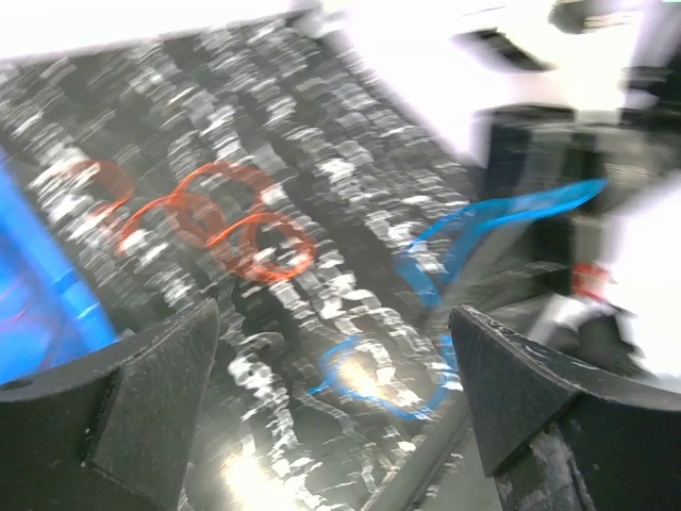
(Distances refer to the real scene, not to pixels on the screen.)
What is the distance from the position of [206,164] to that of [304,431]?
0.375 m

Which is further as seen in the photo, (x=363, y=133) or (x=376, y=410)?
(x=363, y=133)

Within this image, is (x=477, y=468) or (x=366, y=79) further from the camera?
(x=366, y=79)

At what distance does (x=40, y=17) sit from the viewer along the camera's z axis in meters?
0.531

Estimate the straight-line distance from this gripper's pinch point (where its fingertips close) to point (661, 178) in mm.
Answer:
209

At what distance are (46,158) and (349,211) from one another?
0.394m

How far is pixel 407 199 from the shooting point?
2.234 ft

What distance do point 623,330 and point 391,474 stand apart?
0.993 feet

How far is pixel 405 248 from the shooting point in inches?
24.52

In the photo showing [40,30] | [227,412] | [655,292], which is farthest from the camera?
[655,292]

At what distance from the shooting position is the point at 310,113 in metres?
0.711

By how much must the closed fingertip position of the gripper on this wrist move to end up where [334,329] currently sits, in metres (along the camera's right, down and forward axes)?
(-0.007, 0.067, 0.363)

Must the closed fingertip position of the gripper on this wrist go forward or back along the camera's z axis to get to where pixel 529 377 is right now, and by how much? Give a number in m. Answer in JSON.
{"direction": "back", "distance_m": 0.063}

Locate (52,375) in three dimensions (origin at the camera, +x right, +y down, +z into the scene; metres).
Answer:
(-0.056, 0.022, 0.079)

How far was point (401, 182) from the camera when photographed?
0.699m

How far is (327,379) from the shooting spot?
475mm

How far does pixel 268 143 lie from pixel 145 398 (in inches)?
23.30

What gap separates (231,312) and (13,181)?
289 mm

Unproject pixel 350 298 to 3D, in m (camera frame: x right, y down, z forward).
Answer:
(0.011, 0.051, 0.543)

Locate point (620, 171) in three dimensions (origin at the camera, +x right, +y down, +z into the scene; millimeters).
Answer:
(144, -45, 213)

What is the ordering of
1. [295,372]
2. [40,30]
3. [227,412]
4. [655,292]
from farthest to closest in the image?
[655,292]
[40,30]
[295,372]
[227,412]

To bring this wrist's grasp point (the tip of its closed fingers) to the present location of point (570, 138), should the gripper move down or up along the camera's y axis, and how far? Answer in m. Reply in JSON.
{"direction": "up", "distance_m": 0.075}

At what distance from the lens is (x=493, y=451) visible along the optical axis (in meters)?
0.105

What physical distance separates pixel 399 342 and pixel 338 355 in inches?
3.42

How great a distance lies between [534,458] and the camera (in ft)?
0.273

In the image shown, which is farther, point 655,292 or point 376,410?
point 655,292

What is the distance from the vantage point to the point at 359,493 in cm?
42.4
